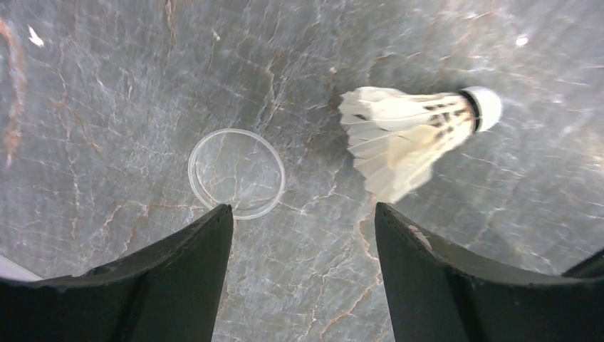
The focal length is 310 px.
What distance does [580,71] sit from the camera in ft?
0.575

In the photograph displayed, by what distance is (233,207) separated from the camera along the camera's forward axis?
226 millimetres

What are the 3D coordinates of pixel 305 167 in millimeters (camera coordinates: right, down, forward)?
(-1, -3, 210)

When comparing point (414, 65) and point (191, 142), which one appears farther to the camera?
point (191, 142)

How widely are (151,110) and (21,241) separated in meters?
0.174

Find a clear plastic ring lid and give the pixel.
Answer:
[236, 132]

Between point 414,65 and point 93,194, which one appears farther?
point 93,194

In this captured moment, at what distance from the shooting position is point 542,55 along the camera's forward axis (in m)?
0.173

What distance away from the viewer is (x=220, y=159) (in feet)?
0.694

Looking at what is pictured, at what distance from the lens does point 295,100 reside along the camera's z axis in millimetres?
192

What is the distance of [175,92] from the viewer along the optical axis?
195 millimetres

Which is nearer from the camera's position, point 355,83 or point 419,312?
point 419,312

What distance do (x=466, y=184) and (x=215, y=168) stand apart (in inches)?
6.78

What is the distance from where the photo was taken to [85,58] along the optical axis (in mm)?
191

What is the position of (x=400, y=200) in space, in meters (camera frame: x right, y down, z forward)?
(0.065, 0.020, 0.215)

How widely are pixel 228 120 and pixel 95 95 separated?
0.089 meters

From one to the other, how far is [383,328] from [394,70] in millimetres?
212

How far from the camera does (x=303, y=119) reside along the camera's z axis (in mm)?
197
